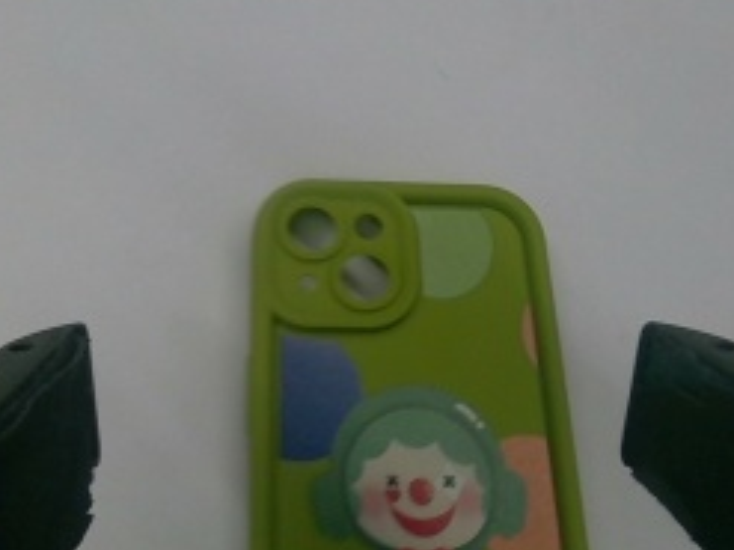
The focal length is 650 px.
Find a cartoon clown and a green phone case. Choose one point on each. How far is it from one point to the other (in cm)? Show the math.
Cartoon clown: pixel (420, 489), depth ≈ 14.5 cm
Green phone case: pixel (420, 542), depth ≈ 14.1 cm
Difference across the image ≈ 1.1 cm
Depth difference = 14.5 − 14.1 = 0.4 cm
Total distance = √(difference across the image² + depth difference²) = √(1.1² + 0.4²) = 1.2 cm
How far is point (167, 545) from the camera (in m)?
0.15
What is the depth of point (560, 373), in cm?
15.6
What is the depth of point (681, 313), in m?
0.18
